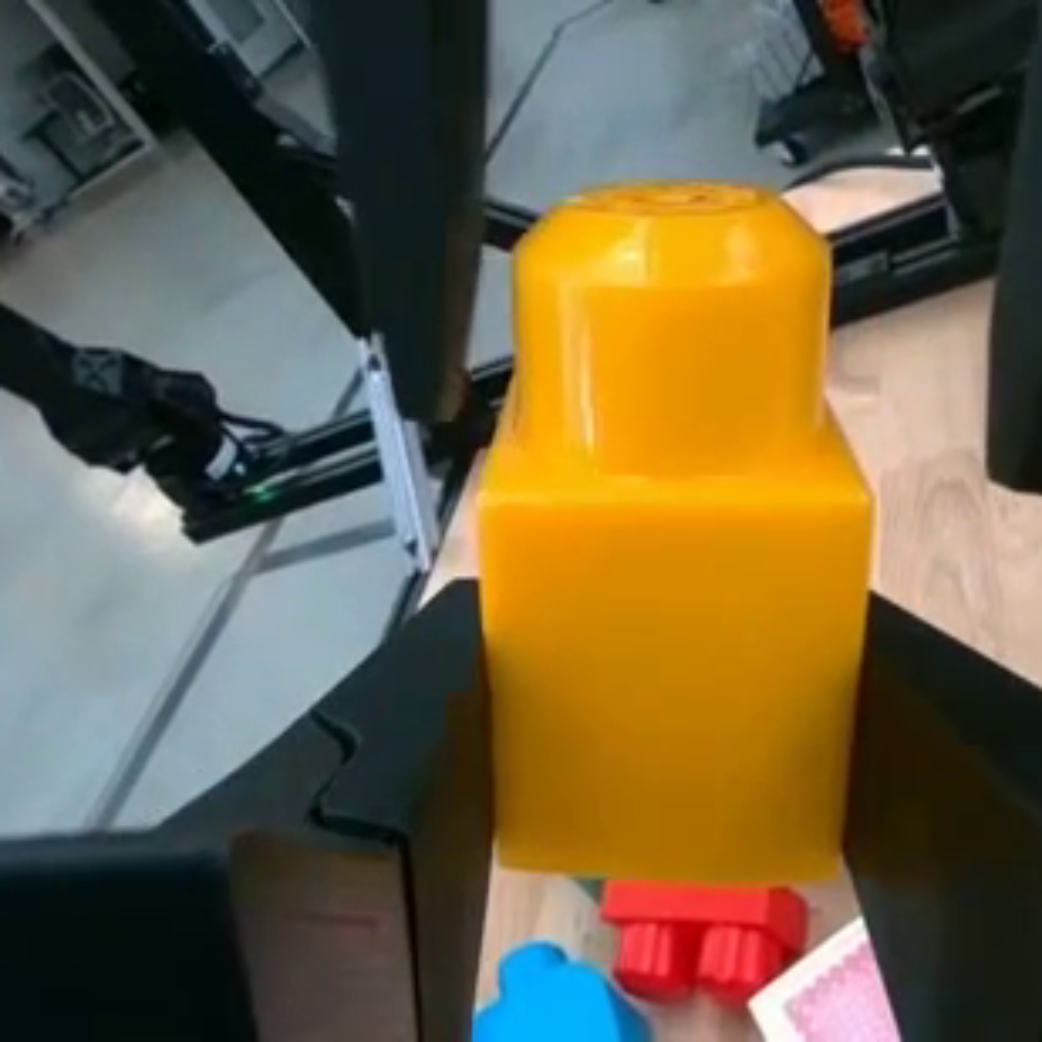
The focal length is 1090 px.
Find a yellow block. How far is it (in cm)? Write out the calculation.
Location: (676, 517)
Endpoints: (480, 532), (868, 532)
Apparent size = 868 - 480 = 388 px
Physical size ≈ 3.1 cm
Depth = focal length × physical size / apparent size = 1090 × 3.1 / 388 = 8.7 cm
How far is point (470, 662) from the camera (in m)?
0.085
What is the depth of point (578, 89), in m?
3.981
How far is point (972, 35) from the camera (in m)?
0.488
